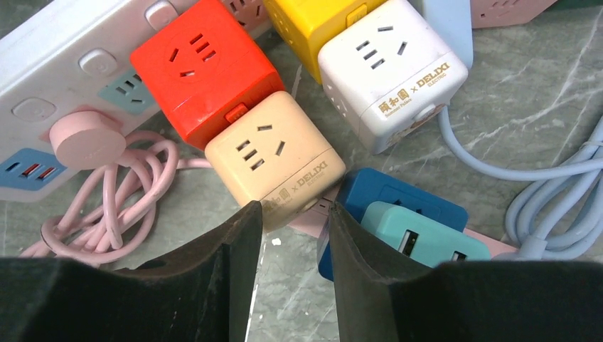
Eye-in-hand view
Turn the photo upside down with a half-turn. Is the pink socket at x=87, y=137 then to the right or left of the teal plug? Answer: Right
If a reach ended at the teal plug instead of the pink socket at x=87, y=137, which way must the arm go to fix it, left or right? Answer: Left
